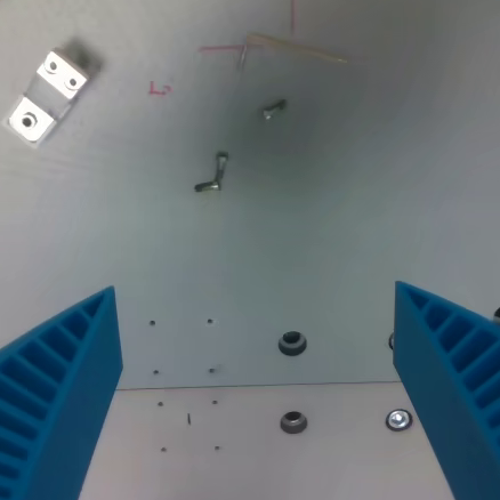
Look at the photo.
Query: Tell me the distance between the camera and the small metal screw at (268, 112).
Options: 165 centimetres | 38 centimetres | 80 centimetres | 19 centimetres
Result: 38 centimetres
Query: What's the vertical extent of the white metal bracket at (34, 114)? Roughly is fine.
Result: 3 centimetres
